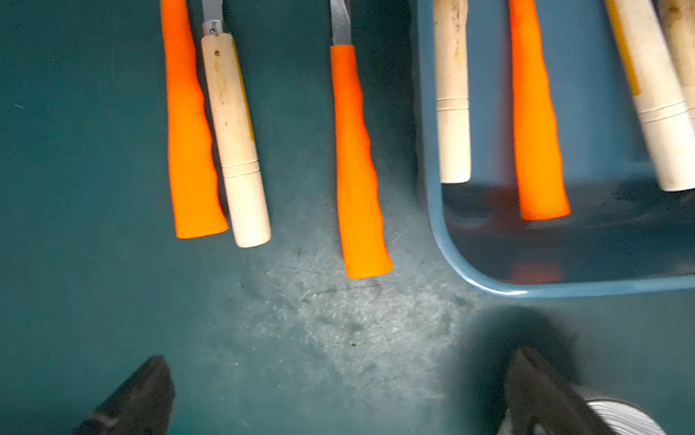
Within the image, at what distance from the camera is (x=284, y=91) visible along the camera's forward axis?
246 millimetres

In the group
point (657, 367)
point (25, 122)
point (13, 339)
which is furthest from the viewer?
point (657, 367)

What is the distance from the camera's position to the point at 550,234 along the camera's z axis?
0.864 ft

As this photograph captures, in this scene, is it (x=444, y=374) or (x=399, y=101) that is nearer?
(x=399, y=101)

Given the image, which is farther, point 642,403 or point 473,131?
point 642,403

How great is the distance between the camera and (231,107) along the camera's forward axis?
22.4 centimetres

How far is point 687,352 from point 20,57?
52.1 centimetres

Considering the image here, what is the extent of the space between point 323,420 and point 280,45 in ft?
0.837

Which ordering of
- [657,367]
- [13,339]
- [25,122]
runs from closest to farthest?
[25,122]
[13,339]
[657,367]

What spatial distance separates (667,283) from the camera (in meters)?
0.214

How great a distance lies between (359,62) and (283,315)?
0.175m

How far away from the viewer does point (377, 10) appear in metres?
0.241

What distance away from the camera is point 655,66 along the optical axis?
0.777 ft

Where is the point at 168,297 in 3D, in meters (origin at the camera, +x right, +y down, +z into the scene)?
(-0.127, 0.052, 0.262)

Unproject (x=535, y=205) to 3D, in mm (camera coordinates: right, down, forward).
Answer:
(122, -9, 252)

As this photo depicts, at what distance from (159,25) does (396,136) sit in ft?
0.571

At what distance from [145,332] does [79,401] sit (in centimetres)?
6.7

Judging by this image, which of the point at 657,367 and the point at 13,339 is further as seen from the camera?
the point at 657,367

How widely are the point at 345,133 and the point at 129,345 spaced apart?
20.6 centimetres

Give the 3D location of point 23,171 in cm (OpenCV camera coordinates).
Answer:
(-21.8, -2.9, 23.6)

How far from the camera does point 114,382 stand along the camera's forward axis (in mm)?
269

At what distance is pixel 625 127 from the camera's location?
0.271 m

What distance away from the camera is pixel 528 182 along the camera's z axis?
9.90 inches
